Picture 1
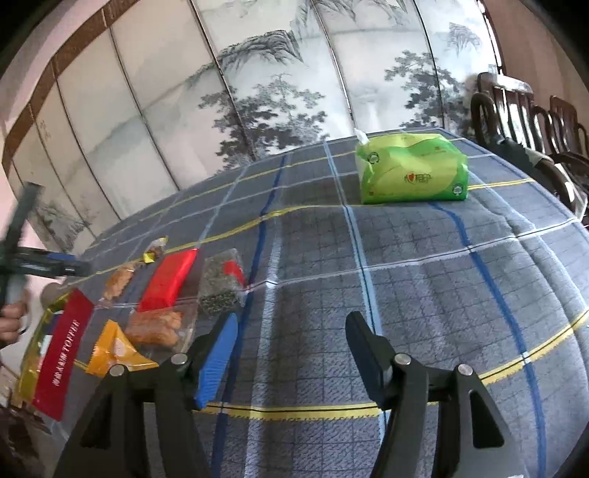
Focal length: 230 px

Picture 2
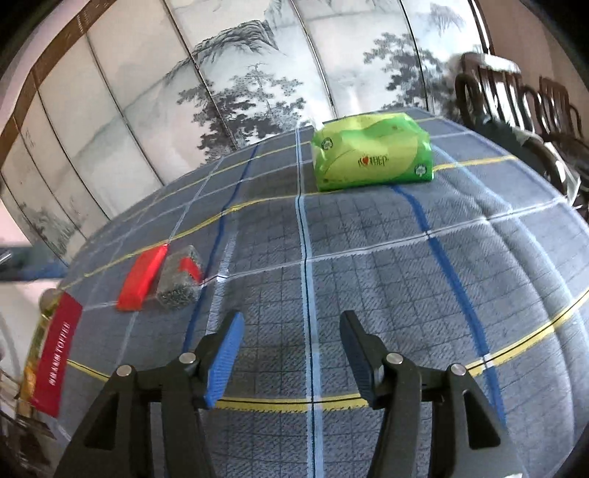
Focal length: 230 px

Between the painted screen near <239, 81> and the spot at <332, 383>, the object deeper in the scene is the painted screen near <239, 81>.
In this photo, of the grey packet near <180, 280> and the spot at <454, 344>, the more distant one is the grey packet near <180, 280>.
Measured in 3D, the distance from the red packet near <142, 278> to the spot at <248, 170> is 27.1cm.
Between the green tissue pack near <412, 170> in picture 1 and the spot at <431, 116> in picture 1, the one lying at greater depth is the spot at <431, 116> in picture 1.
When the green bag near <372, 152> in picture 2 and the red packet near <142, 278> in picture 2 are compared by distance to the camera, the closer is the green bag.
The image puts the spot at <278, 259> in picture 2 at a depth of 19.4cm.
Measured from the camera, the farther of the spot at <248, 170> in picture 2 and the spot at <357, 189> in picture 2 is the spot at <248, 170> in picture 2.
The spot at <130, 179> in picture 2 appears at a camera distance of 102.0cm.
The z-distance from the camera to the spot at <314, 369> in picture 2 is 12.0cm.
